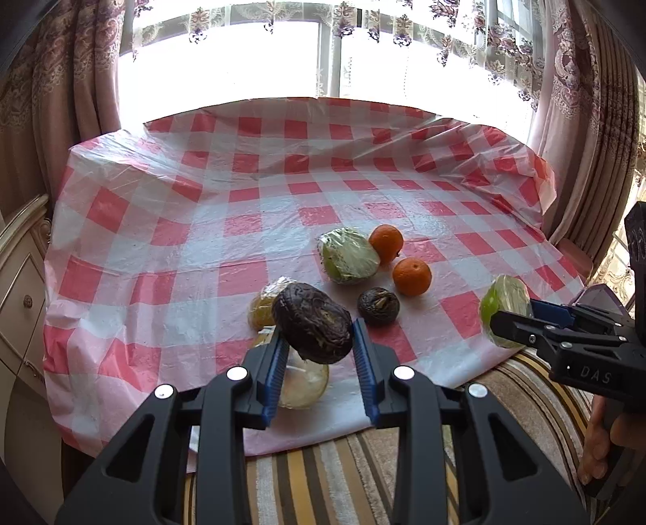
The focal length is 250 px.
Check: the spot at pixel <397, 135> nearer than 20 cm to camera?
Options: Yes | No
No
Check: the spot at pixel <452, 334> nearer than 10 cm to camera?
Options: No | Yes
No
Check: the spot at pixel <346, 330> nearer than 8 cm to camera?
Options: Yes | No
No
